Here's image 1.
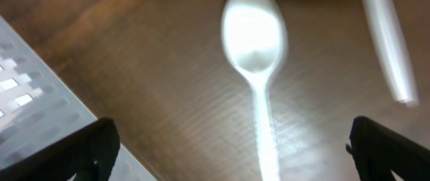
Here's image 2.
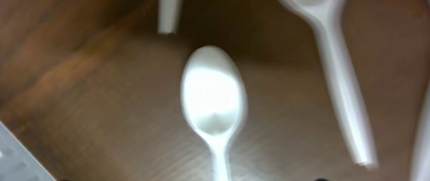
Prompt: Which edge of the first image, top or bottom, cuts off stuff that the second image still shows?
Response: top

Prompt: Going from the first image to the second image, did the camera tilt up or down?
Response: up

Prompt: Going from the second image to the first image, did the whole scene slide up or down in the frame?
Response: up

